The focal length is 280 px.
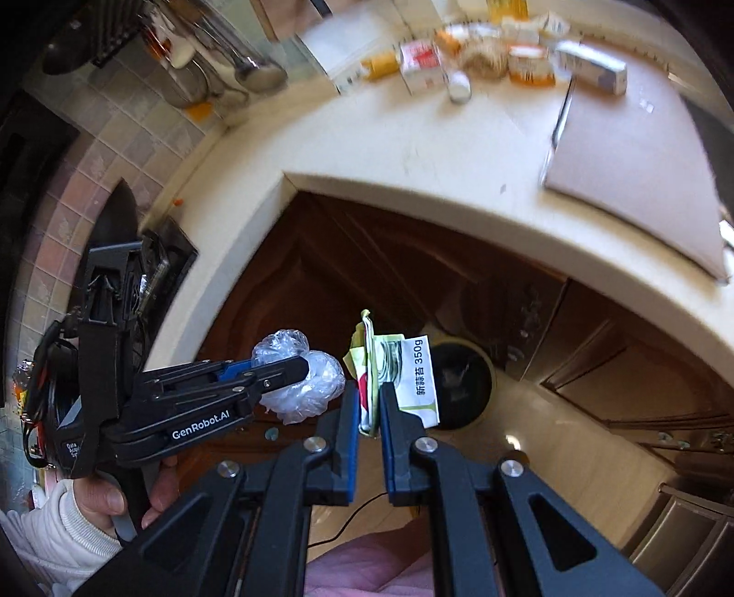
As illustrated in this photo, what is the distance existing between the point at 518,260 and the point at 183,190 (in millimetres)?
806

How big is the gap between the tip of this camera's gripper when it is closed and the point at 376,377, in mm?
13

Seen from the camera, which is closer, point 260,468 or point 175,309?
point 260,468

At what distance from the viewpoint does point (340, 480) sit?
69mm

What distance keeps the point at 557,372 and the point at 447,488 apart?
0.53m

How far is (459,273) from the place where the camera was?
1.066ft

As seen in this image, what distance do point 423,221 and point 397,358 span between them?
17.2cm

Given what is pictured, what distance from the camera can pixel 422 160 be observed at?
21.7 cm

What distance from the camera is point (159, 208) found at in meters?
0.61

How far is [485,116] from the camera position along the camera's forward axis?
8.05 inches

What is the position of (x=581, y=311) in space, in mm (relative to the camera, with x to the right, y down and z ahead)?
(199, -4, 207)

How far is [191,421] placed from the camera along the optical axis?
0.11 meters

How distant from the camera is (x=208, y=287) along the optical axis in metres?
0.32

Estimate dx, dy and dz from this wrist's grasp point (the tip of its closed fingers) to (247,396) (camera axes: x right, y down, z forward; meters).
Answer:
(-0.065, 0.007, 0.008)

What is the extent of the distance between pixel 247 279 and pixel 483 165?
1.078 feet

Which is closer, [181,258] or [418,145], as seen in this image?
[418,145]

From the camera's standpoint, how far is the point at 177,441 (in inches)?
3.99

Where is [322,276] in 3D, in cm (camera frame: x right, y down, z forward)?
(-8.0, -7.0, 49.9)

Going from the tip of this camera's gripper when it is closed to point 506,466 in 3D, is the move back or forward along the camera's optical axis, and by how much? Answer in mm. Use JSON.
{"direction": "back", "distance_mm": 63}

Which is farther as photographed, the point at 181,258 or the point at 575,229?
the point at 181,258

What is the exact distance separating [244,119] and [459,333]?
2.625 ft

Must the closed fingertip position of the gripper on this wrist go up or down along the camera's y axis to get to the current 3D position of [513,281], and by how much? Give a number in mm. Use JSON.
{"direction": "up", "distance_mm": 69}

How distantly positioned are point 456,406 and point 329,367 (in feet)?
2.25

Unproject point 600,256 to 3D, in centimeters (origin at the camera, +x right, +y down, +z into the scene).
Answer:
(14.4, -3.7, 12.7)

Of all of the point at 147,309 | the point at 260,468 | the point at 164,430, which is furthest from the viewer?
the point at 147,309

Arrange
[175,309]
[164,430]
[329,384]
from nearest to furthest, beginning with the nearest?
[164,430]
[329,384]
[175,309]

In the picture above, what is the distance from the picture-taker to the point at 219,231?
35.0cm
